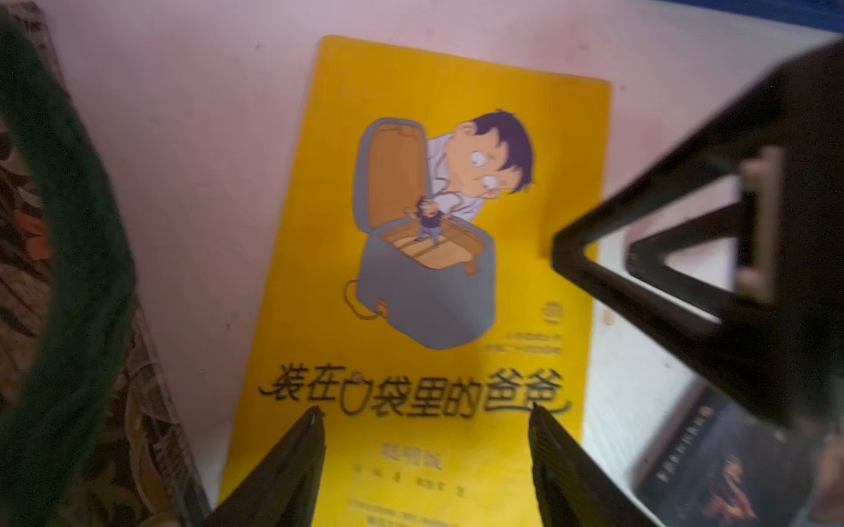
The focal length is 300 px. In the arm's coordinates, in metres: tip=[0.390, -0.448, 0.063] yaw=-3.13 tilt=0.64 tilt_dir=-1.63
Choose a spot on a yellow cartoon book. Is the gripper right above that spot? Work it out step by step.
Yellow cartoon book: at (434, 273)
Spot straight below the gripper: (418, 394)
Gap right in the picture ≈ 0.008 m
Gap up in the picture ≈ 0.051 m
Picture right, in the arm's axes = (cos(yaw), sin(yaw)) = (cos(-3.13), sin(-3.13)) = (-1.000, -0.012)
Picture up, in the arm's axes = (-sin(yaw), cos(yaw)) = (0.012, -1.000)
Move = gap right * picture right + gap up * picture up = 0.008 * (-1.000, -0.012) + 0.051 * (0.012, -1.000) = (-0.007, -0.051) m
New position = tip + move = (0.390, -0.448) + (-0.007, -0.051) = (0.383, -0.499) m
Distance to move = sqrt((-0.007)^2 + (-0.051)^2) = 0.051 m
Lined up (within 0.02 m)? 0.051 >= 0.02, so no
